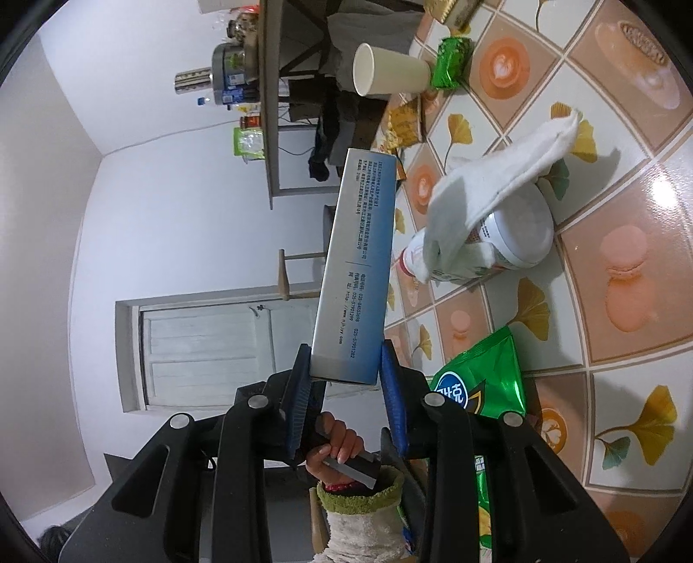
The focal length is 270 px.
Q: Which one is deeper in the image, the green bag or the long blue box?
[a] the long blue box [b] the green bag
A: b
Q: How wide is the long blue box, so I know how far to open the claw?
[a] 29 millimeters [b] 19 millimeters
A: a
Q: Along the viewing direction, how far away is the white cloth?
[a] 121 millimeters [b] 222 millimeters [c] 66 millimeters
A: a
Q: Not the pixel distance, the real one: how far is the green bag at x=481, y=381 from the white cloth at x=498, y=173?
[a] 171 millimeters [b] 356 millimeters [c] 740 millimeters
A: a
